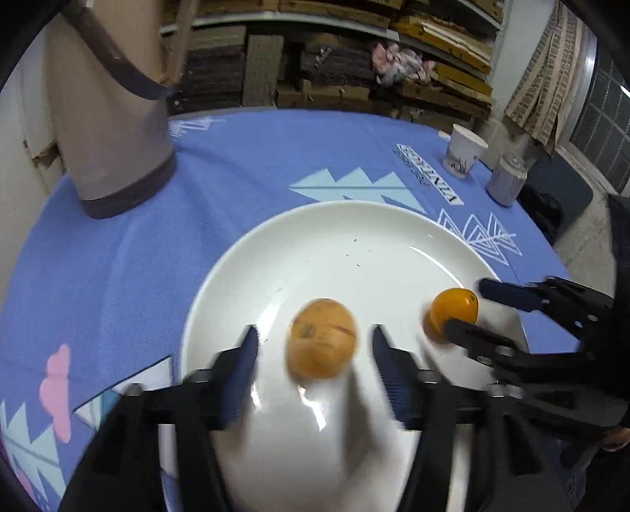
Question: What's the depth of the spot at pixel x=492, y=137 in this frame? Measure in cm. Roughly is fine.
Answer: 112 centimetres

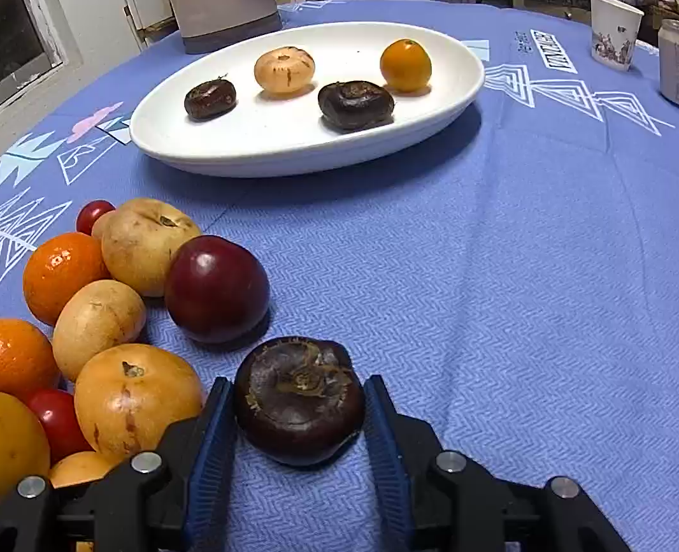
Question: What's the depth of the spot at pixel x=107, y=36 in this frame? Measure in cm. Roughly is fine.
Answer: 113 centimetres

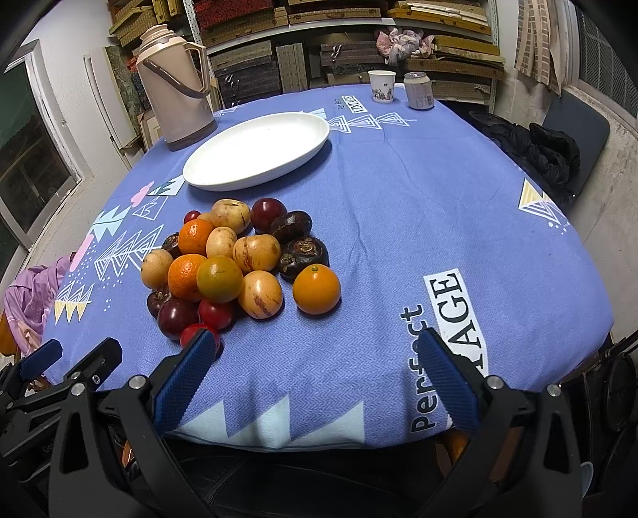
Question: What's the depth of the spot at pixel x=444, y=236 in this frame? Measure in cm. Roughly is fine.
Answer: 23 centimetres

